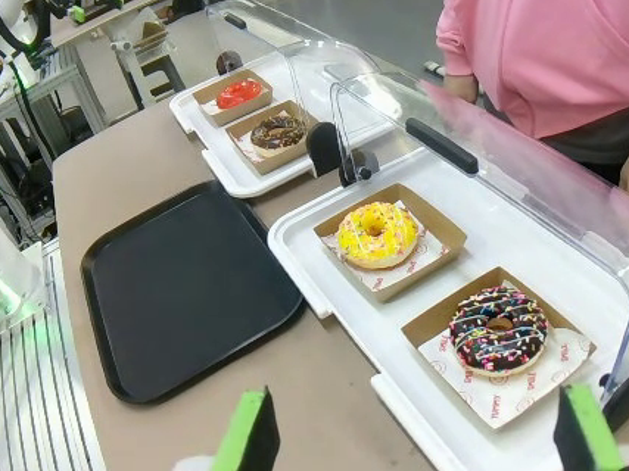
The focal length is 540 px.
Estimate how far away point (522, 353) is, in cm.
45.9
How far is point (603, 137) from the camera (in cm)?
63.7
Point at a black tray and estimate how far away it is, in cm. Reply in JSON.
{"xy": [186, 286], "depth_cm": 69.0}
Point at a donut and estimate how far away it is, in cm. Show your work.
Position in the image: (498, 327)
Endpoints: (457, 352), (541, 310)
Size in pixels = √((541 - 457)² + (352 - 310)²) = 94 px
True size ≈ 8.9 cm
Distance from the camera = focal length × true size / size in pixels = 540 × 8.9 / 94 = 51.1 cm
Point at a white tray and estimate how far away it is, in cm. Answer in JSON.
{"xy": [498, 470], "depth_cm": 41.1}
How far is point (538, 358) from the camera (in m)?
0.458
